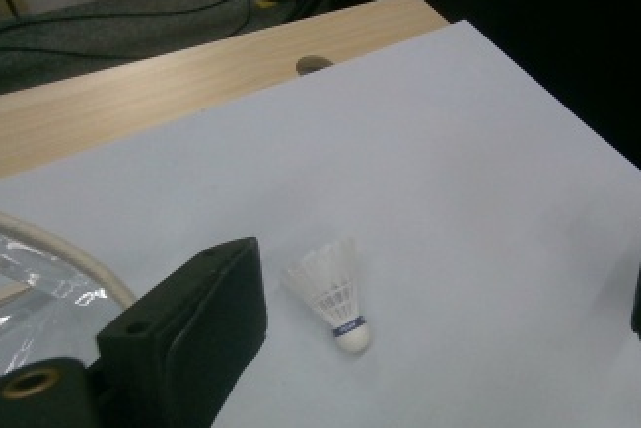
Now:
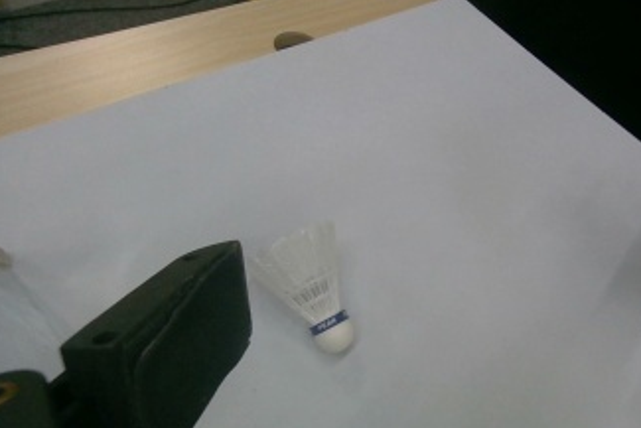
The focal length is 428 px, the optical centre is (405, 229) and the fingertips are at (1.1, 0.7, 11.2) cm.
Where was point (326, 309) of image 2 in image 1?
[347, 314]
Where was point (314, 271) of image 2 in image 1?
[338, 281]
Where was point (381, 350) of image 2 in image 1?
[393, 350]
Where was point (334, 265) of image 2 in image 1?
[354, 275]
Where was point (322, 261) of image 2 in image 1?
[344, 272]
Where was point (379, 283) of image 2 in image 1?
[392, 291]
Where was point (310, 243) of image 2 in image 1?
[335, 257]
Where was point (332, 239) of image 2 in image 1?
[352, 253]
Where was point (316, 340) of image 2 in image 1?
[337, 341]
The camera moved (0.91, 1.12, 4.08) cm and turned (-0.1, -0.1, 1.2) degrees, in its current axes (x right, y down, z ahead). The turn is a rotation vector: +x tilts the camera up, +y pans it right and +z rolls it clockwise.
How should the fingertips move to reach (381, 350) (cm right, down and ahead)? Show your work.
Match in image 1: (393, 350)
Lens distortion: small
Without the rotation = (393, 350) rotated by (0.1, 0.1, -1.2) degrees = (396, 349)
Shift in x = 396 - 381 = 15 px
Pixels from centre = 396 - 405 = -9 px
Depth = (focal length · move right - pixels from centre · move ahead) / shift = (428 · 0.91 - (-9) · 4.08) / 15 = (389.48 - (-36.72)) / 15 = 426.2 / 15 = 28.4 cm
Right of the camera = (x - centre x) · depth / focal length = (381 - 405) · 28.4 / 428 = -1.6 cm
Down from the camera = (y - centre y) · depth / focal length = (350 - 229) · 28.4 / 428 = 8.0 cm
Offset = (right, down, depth) - fingertips = (-1.6, 8.0, 28.4) - (1.1, 0.7, 11.2) = (-2.7, 7.3, 17.2) cm
Is that point where the fingertips would close? no
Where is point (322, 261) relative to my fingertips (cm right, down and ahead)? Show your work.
Match in image 1: (344, 272)
Lens distortion: small
Without the rotation = (344, 272) rotated by (0.1, 0.1, -1.2) degrees = (346, 272)
Shift in x = 346 - 322 = 24 px
Pixels from centre = 346 - 405 = -59 px
Depth = (focal length · move right - pixels from centre · move ahead) / shift = (428 · 0.91 - (-59) · 4.08) / 24 = (389.48 - (-240.72)) / 24 = 630.2 / 24 = 26.3 cm
Right of the camera = (x - centre x) · depth / focal length = (322 - 405) · 26.3 / 428 = -5.1 cm
Down from the camera = (y - centre y) · depth / focal length = (261 - 229) · 26.3 / 428 = 2.0 cm
Offset = (right, down, depth) - fingertips = (-5.1, 2.0, 26.3) - (1.1, 0.7, 11.2) = (-6.2, 1.3, 15.1) cm
Is that point where the fingertips would close? no
